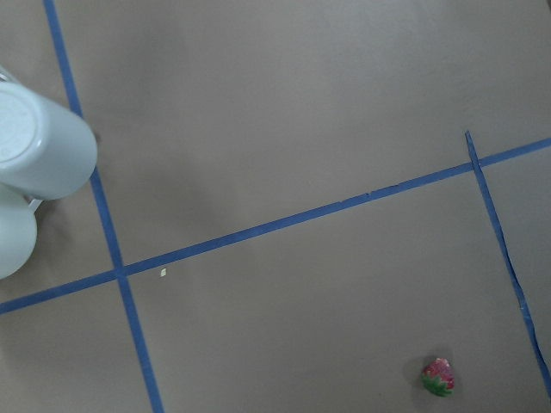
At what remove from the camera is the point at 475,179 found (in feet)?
1.49

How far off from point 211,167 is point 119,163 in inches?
3.55

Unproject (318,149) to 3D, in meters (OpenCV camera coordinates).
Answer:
(0.045, -0.064, 0.430)

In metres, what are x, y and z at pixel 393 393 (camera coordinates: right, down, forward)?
(0.121, 0.192, 0.414)

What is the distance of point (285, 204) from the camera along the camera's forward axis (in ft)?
1.37

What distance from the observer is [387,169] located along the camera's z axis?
43.9 centimetres

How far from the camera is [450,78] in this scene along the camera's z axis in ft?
1.52

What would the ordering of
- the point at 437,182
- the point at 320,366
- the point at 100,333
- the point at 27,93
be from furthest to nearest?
the point at 437,182 → the point at 320,366 → the point at 100,333 → the point at 27,93

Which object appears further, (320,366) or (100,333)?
(320,366)

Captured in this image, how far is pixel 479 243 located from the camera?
0.45 m

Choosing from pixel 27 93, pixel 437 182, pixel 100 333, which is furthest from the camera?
pixel 437 182

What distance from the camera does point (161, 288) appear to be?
1.284 feet

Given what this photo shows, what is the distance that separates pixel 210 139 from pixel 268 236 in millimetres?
116

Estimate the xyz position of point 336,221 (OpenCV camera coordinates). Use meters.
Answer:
(0.064, 0.013, 0.424)

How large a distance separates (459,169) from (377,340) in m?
0.21

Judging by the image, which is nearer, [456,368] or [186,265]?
[186,265]

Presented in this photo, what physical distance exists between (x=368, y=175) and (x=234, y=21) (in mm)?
220

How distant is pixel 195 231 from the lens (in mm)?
402

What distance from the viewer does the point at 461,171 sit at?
0.45 metres

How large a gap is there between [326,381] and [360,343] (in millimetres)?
51

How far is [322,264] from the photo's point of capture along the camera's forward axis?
417 mm

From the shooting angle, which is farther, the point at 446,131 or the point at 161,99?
the point at 446,131

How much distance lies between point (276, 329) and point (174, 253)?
12.8 centimetres
